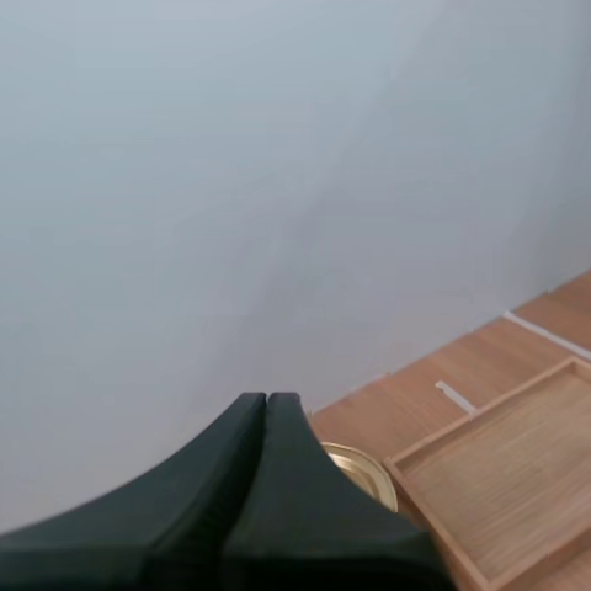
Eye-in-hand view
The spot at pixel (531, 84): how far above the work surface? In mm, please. 299mm
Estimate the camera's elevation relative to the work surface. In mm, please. 408mm
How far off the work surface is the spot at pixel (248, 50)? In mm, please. 421mm
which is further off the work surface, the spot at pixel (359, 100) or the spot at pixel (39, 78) the spot at pixel (39, 78)
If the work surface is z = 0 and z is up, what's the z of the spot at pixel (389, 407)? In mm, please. 0mm
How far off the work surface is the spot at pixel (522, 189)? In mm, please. 173mm
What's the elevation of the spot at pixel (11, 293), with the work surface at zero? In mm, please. 289mm
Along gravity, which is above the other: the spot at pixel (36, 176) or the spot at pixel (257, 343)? the spot at pixel (36, 176)
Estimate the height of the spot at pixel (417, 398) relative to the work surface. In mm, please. 0mm
